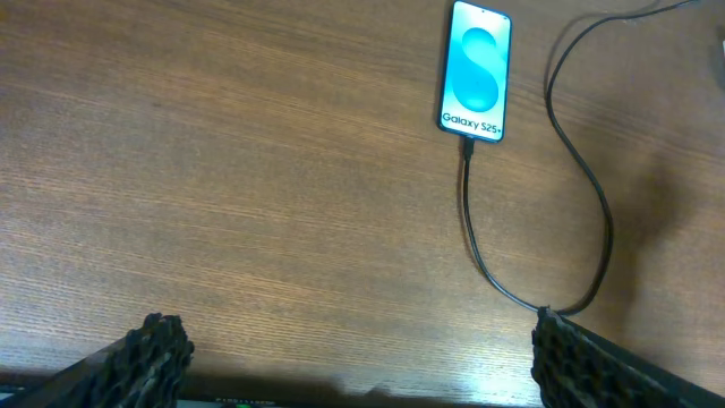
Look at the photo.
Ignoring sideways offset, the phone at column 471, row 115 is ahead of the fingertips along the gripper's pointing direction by 12.7 inches.
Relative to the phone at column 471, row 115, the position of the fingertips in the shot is lower.
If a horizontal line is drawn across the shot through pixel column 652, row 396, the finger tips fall above it.
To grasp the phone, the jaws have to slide right.
